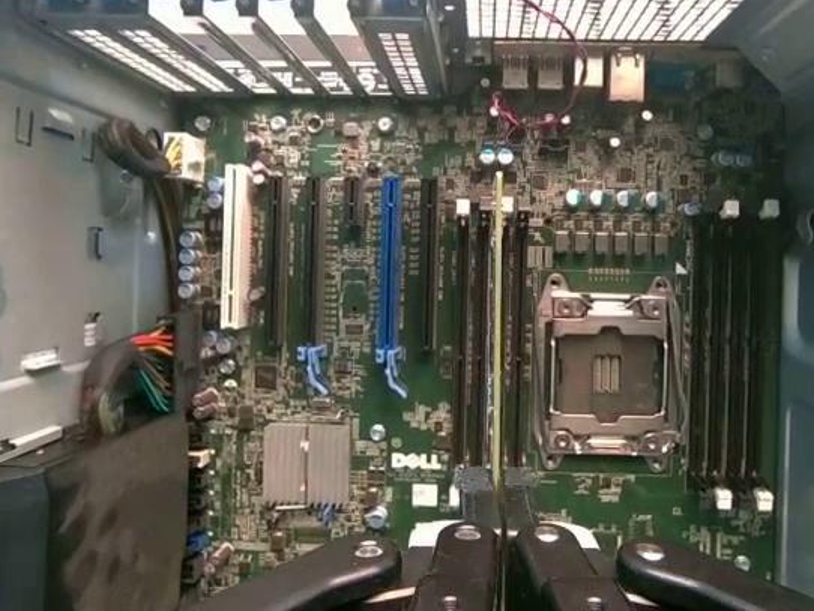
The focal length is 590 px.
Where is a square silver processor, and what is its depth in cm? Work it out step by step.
Pixel: (307, 457)
Edge pixels: (263, 464), (349, 464)
Span in the image = 349 − 263 = 86 px
True span ≈ 4.5 cm
Depth = focal length × true span ÷ span in the image = 590 × 4.5 ÷ 86 = 30.9 cm
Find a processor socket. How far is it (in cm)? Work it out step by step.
Pixel: (610, 394)
Edge pixels: (608, 453), (610, 292)
Span in the image = √((610 − 608)² + (453 − 292)²) = 161 px
True span ≈ 8.4 cm
Depth = focal length × true span ÷ span in the image = 590 × 8.4 ÷ 161 = 30.8 cm
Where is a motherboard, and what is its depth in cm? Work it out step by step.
Pixel: (440, 291)
Edge pixels: (203, 341), (776, 327)
Span in the image = √((776 − 203)² + (341 − 327)²) = 573 px
True span ≈ 30.5 cm
Depth = focal length × true span ÷ span in the image = 590 × 30.5 ÷ 573 = 31.4 cm
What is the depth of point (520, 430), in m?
0.313
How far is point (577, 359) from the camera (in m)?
0.312
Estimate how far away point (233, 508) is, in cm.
31.9
